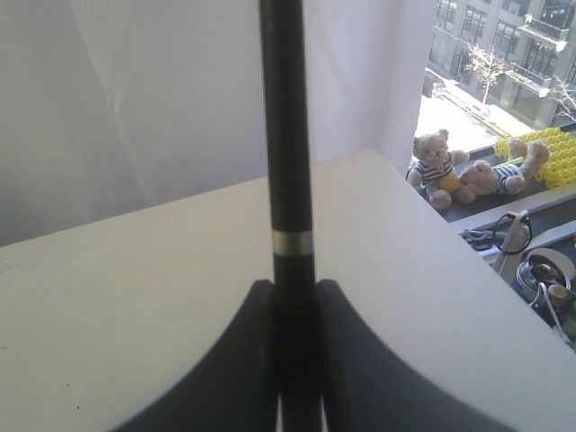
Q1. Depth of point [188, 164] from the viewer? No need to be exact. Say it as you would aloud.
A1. Fifty-six centimetres.

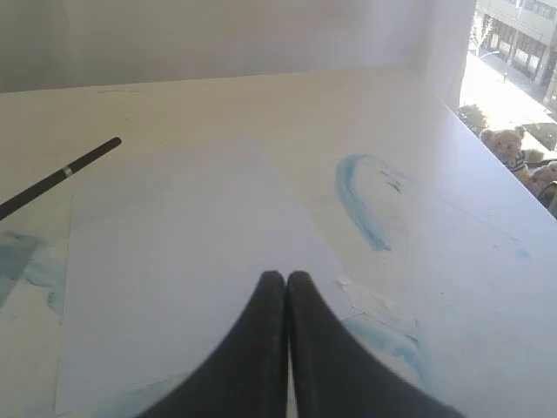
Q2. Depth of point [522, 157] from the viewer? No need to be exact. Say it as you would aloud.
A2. One hundred thirty-eight centimetres.

